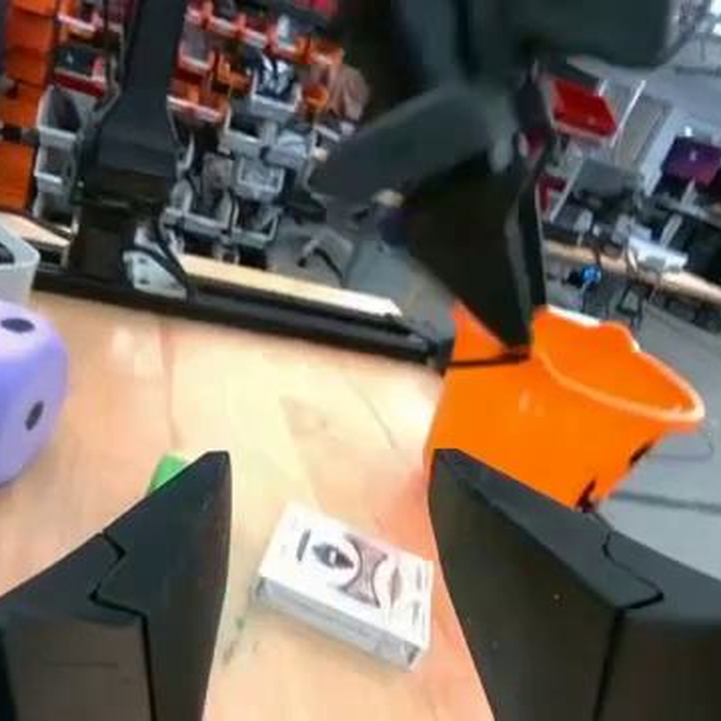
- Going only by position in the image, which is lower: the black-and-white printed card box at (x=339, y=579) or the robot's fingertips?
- The black-and-white printed card box at (x=339, y=579)
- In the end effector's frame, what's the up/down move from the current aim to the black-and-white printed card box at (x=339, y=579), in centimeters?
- 16.8 cm down
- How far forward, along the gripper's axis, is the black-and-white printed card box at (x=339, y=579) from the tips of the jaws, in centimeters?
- 18.1 cm
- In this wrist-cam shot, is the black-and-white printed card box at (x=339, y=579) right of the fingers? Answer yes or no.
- Yes
